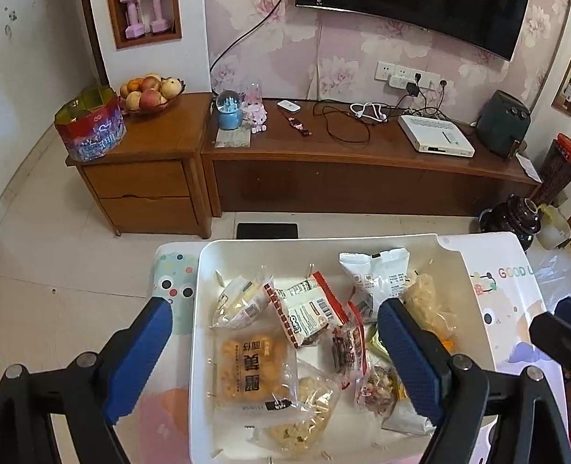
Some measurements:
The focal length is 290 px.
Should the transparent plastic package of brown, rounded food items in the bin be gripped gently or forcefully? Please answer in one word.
Gently
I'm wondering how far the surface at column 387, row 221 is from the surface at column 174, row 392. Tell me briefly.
Somewhere around 123.2cm.
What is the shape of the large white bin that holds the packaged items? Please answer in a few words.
Rectangular with rounded corners
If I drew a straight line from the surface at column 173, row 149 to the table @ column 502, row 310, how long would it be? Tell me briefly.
About 91.5cm.
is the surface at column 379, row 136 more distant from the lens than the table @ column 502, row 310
Yep.
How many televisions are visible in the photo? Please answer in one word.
One
